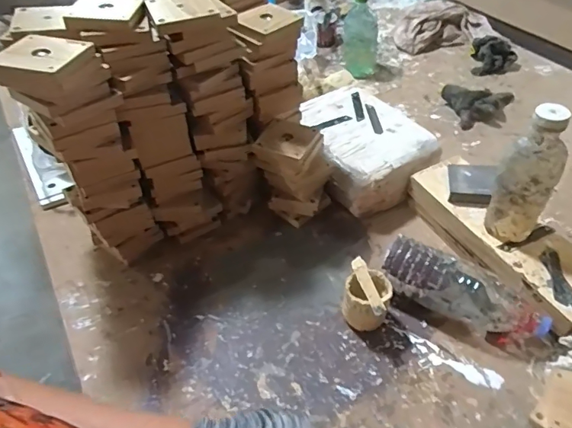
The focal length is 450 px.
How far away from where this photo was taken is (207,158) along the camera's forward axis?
0.729m

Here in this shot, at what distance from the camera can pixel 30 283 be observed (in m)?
1.719

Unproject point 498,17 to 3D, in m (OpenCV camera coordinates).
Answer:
(1.060, -0.980, 2.257)

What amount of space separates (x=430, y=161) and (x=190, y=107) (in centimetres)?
44.9

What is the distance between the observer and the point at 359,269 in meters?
0.664

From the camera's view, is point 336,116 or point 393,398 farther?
point 336,116

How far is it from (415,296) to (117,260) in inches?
19.15

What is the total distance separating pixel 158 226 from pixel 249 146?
20.8 centimetres

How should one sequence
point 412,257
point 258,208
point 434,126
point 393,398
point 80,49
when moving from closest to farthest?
point 80,49
point 393,398
point 412,257
point 258,208
point 434,126

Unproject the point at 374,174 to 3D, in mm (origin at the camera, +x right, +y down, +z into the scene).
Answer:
(152, -69, 776)

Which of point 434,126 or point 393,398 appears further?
point 434,126

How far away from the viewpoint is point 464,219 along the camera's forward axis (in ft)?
2.392

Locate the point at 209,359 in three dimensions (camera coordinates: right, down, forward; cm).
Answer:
(-10.9, 20.6, 64.1)

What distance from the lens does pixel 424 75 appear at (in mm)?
1160

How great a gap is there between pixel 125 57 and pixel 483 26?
1.014 m

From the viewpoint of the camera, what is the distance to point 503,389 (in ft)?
2.023

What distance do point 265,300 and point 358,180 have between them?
260mm

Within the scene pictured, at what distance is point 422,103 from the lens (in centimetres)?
107.1

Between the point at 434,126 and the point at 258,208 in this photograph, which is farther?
the point at 434,126

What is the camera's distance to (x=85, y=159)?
58.4 centimetres

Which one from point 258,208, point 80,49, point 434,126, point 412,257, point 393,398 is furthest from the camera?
point 434,126

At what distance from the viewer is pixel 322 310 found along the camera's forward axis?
2.300ft

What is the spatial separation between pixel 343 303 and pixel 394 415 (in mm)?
176
